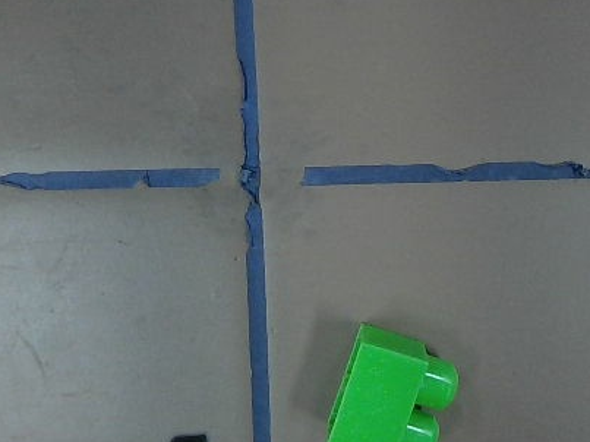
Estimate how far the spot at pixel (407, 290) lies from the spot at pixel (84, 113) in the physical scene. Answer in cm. ~20.1 centimetres.
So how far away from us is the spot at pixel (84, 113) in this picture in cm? ~37.9 centimetres.
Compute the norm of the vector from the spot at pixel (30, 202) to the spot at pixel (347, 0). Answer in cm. ~20.6 centimetres.
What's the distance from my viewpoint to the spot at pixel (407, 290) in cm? ~37.7 centimetres.
